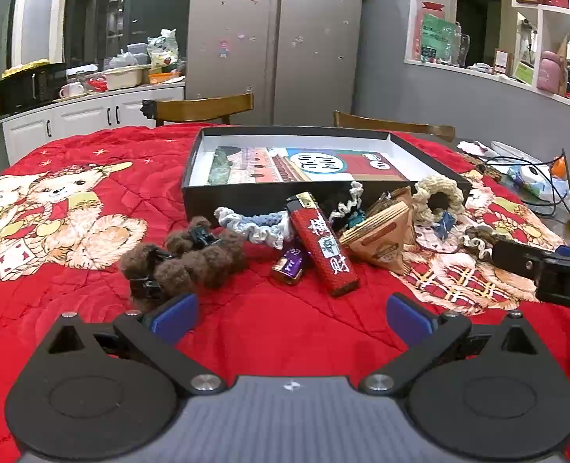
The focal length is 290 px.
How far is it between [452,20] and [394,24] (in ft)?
1.099

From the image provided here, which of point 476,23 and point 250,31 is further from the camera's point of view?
point 476,23

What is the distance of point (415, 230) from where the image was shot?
0.270 meters

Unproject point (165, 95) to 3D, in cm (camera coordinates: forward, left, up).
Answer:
(155.2, 73.9, 82.6)

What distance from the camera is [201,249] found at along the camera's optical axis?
0.666 ft

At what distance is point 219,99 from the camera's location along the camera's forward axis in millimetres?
1068

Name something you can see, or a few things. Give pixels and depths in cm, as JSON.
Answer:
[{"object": "shallow black cardboard box", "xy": [254, 205], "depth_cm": 26.1}, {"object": "red rectangular lighter", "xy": [325, 247], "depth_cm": 21.4}]

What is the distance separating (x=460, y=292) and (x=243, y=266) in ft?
0.570

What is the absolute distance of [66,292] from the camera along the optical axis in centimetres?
17.5

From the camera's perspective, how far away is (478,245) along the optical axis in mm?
242

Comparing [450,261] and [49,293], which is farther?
[450,261]

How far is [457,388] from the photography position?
0.165ft

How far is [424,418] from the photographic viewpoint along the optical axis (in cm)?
4.4

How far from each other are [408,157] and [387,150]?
0.055 metres

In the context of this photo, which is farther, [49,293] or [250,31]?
[250,31]

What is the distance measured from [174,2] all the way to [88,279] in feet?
7.476

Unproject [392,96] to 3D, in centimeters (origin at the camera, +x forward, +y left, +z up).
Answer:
(133.9, -55.4, 70.0)

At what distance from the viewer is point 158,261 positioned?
0.171 metres
